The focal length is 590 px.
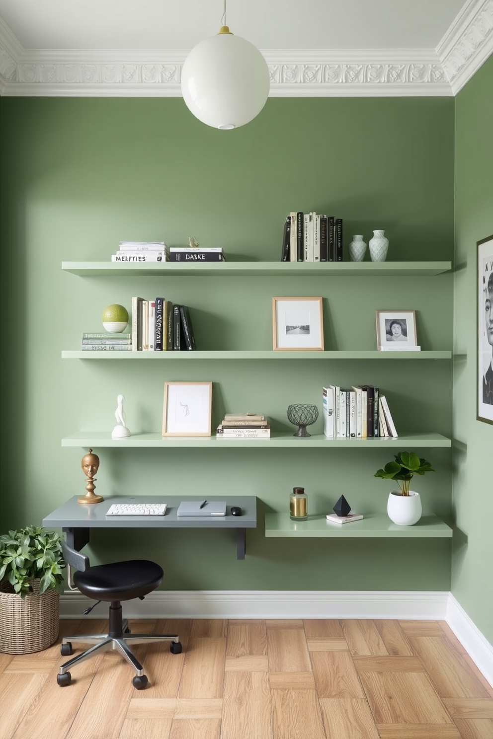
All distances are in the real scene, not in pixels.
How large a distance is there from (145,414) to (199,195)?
1189 millimetres

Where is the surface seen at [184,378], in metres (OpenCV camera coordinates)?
(-0.33, 0.05, 3.10)

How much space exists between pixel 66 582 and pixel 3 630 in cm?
43

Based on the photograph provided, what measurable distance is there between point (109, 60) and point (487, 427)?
8.51 ft

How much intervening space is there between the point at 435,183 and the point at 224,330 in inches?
52.9

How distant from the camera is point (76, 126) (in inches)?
121

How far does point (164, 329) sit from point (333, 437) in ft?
3.26

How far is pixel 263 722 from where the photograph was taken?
2240mm

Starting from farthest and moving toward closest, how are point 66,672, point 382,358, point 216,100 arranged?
point 382,358 → point 66,672 → point 216,100

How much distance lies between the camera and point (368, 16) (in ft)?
8.66

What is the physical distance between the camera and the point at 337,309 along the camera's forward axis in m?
3.08

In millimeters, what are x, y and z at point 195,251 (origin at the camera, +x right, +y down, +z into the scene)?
(-249, -577, 2863)

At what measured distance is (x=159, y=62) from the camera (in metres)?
2.99

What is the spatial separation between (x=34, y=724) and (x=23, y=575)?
662 millimetres

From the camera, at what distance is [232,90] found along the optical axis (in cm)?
165

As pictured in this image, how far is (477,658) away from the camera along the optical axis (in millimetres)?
2658

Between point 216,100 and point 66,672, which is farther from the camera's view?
point 66,672

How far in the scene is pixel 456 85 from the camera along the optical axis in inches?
117

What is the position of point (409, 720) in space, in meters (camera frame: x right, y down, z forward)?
(0.63, 1.35, 2.26)

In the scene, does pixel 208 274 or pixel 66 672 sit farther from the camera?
pixel 208 274

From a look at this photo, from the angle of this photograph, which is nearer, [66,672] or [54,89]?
[66,672]

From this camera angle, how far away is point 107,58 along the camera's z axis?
300cm

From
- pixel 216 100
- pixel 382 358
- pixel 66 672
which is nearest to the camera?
pixel 216 100
